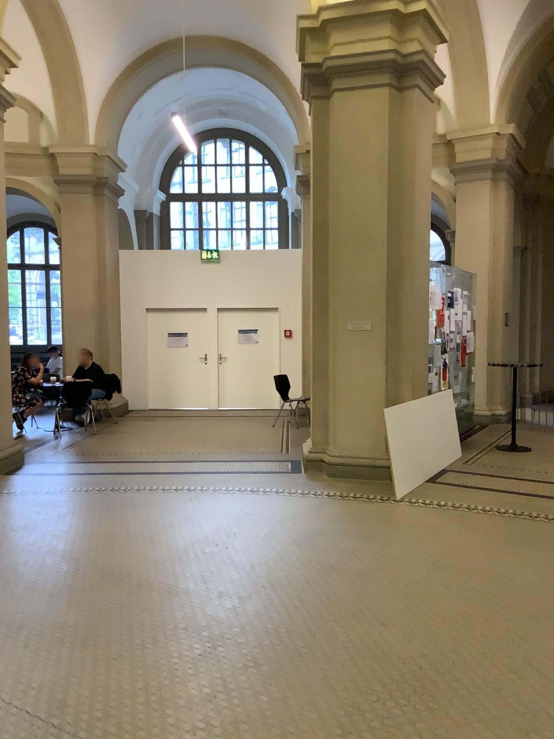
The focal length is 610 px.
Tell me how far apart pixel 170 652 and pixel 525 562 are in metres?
2.41

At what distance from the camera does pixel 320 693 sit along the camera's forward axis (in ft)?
8.53

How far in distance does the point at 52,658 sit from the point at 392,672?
1.57 m

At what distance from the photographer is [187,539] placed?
4.47m

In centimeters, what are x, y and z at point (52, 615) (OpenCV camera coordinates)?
(-122, 133, 331)

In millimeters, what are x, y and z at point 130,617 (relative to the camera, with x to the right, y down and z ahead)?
(-790, 1333, 3273)

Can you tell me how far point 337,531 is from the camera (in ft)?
15.2

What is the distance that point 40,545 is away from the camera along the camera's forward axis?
436 cm

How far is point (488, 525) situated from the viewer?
4.76m

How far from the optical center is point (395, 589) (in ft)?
11.9

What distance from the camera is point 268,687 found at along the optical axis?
264 centimetres

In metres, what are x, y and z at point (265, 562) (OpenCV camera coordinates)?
(-0.08, 1.28, 4.03)

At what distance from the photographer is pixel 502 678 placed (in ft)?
8.86

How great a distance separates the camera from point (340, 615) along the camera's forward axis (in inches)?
130
